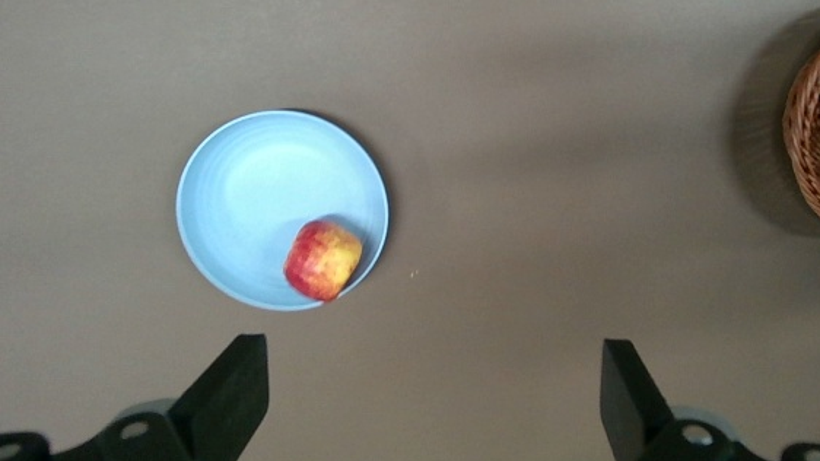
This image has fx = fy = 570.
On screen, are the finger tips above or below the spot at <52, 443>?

In the frame, the finger tips are above the spot at <52, 443>.

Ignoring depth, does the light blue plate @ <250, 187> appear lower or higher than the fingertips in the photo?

In the photo, the light blue plate @ <250, 187> appears higher than the fingertips.

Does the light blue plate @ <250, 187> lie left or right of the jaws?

Hmm, left.

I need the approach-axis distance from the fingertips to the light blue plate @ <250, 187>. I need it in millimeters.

I'd say 387 mm.

